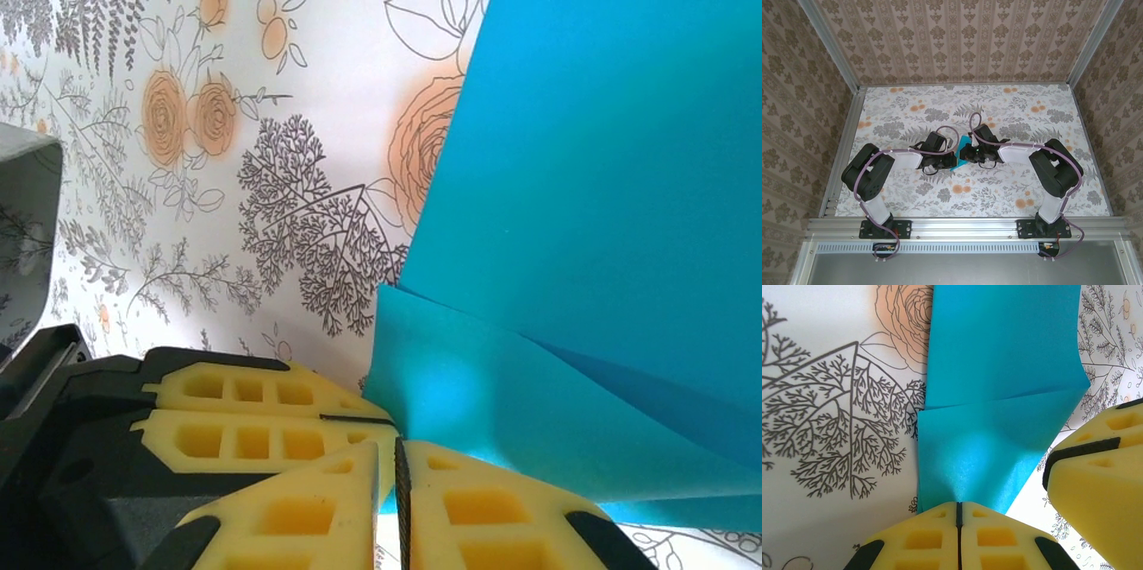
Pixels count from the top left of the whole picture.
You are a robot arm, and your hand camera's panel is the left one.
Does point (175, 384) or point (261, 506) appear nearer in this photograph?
point (261, 506)

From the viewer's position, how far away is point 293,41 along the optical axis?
5.48 inches

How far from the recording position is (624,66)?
84 mm

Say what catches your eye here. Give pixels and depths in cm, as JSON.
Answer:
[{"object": "paper", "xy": [596, 214], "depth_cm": 9.0}]

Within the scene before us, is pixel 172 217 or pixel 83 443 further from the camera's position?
pixel 172 217

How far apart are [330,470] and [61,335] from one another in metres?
0.109

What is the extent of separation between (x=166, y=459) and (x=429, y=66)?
0.105m

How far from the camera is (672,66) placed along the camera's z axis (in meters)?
0.079

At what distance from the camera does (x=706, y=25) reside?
2.96 inches

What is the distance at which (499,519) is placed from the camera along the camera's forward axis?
2.80 inches

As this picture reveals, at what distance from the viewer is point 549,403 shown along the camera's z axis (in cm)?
9.7

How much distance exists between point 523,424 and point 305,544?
0.199ft

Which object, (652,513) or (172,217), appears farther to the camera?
(172,217)

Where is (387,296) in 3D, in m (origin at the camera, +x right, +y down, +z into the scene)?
(0.001, 0.003, 0.126)

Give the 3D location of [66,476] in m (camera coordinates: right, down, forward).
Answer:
(-0.063, 0.038, 0.091)

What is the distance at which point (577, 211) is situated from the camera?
0.092m

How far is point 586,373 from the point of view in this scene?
0.093 meters

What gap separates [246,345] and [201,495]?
93mm
